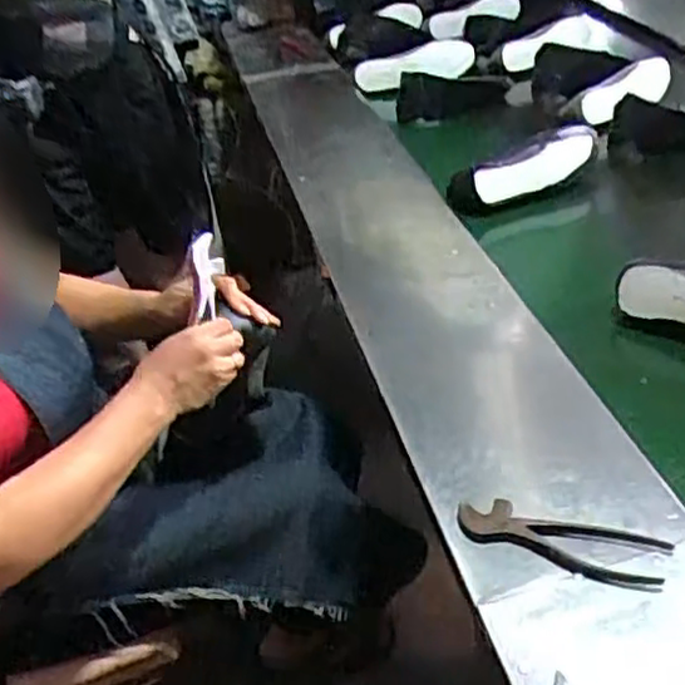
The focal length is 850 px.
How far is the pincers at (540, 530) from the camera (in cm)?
76.0
